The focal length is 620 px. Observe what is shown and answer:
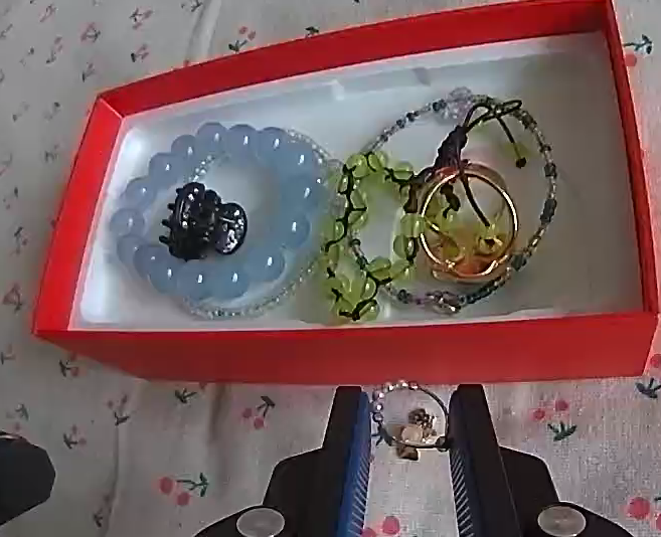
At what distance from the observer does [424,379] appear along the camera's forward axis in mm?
176

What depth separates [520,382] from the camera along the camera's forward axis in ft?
0.56

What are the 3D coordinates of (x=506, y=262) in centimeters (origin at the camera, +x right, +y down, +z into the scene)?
(4.2, -0.1, 14.4)

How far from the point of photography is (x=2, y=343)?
25.8 centimetres

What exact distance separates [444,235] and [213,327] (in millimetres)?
72

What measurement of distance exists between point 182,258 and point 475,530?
0.13m

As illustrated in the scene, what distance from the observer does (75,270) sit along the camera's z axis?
19.9 cm

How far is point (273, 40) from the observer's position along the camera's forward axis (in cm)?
25.6

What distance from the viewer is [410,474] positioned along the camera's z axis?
0.17m

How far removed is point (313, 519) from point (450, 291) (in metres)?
0.08

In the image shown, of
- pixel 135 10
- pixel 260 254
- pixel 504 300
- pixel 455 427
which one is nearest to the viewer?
pixel 455 427

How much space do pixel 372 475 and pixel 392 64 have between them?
0.12 metres

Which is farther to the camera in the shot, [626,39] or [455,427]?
[626,39]

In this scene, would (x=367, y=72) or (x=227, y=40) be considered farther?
(x=227, y=40)

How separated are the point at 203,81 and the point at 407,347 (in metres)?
0.12

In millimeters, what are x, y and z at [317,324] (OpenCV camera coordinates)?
(-4, 15, 162)

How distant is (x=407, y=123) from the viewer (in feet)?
0.58

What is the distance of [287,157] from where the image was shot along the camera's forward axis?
0.18 meters

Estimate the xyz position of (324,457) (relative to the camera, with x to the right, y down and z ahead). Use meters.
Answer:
(-0.001, 0.030, 0.096)

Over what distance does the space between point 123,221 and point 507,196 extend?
0.13 meters

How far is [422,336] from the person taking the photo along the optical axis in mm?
135

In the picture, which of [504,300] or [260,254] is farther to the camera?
[260,254]

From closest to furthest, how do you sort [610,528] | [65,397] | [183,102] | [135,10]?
[610,528] < [183,102] < [65,397] < [135,10]
